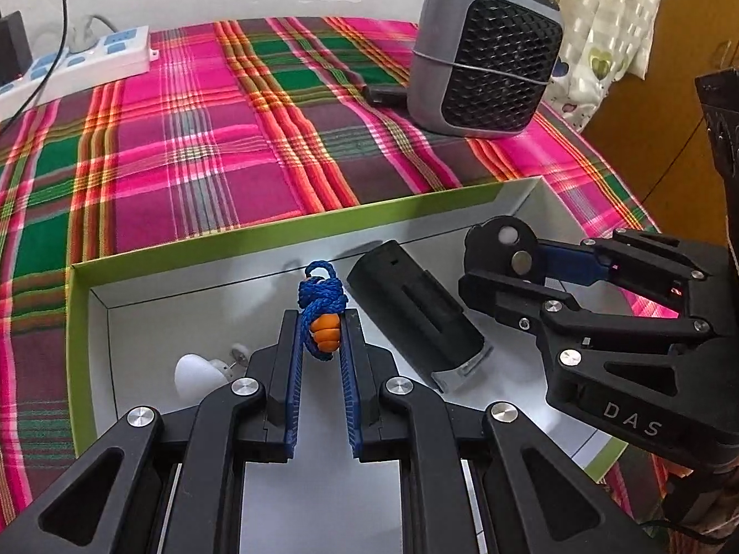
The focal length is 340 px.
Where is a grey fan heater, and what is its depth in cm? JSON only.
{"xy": [485, 46], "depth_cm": 17.3}
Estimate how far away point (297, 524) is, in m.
0.089
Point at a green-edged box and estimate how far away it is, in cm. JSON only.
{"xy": [231, 239], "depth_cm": 12.3}
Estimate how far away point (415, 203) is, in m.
0.144
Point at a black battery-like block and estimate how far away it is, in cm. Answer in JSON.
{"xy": [419, 317], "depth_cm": 12.4}
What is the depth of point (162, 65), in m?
0.266
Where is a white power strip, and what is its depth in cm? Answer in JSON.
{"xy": [60, 74], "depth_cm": 21.3}
